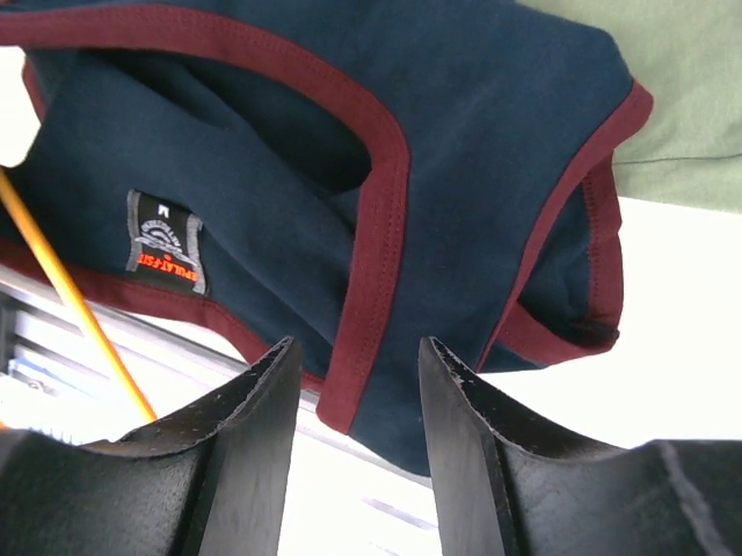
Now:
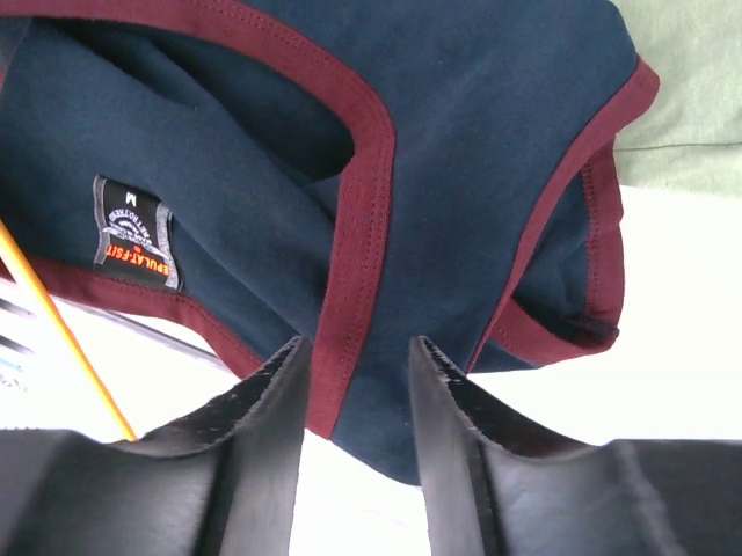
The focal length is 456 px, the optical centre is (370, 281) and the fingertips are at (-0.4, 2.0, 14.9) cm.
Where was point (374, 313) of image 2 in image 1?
[391, 316]
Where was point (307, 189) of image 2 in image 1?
[329, 201]
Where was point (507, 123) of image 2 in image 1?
[512, 141]
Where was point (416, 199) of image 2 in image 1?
[429, 211]
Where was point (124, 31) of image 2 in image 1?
[161, 59]
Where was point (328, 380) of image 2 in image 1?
[347, 378]
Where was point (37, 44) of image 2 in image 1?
[83, 72]
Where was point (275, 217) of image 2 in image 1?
[299, 227]
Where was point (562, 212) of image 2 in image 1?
[564, 222]
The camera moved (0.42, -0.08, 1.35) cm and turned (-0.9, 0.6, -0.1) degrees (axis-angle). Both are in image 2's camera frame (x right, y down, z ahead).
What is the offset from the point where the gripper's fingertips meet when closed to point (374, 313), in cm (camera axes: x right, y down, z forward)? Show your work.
Same point in image 1: (391, 316)
Lens distortion: small, but the point shifts too little to triangulate reliably
Depth by eye ≈ 15.6 cm
Right of the camera = (x − centre x) × depth / focal length = (374 − 370) × 15.6 / 456 = 0.1 cm
Down from the camera = (y − centre y) × depth / focal length = (313 − 281) × 15.6 / 456 = 1.1 cm
From the fingertips = (right, down, depth) − fingertips = (0.1, 1.1, 15.6) − (-0.4, 2.0, 14.9) = (0.5, -0.9, 0.7) cm
If I closed now, would that point be between the fingertips? maybe
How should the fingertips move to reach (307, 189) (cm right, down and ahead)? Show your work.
Same point in image 1: (329, 201)
Lens distortion: small
Corrected for the turn = (329, 201) rotated by (0.9, -0.6, 0.1) degrees = (324, 193)
Parallax in x = 324 − 307 = 17 px
Pixels from centre = 324 − 370 = -46 px
Depth = (focal length × move right − pixels from centre × move ahead) / parallax = (456 × 0.42 − (-46) × 1.35) / 17 = (191.52 − (-62.1)) / 17 = 253.62 / 17 = 14.9 cm
Right of the camera = (x − centre x) × depth / focal length = (307 − 370) × 14.9 / 456 = -2.1 cm
Down from the camera = (y − centre y) × depth / focal length = (189 − 281) × 14.9 / 456 = -3.0 cm
From the fingertips = (right, down, depth) − fingertips = (-2.1, -3.0, 14.9) − (-0.4, 2.0, 14.9) = (-1.7, -5.0, 0.0) cm
If I closed now, would that point be between the fingertips? no
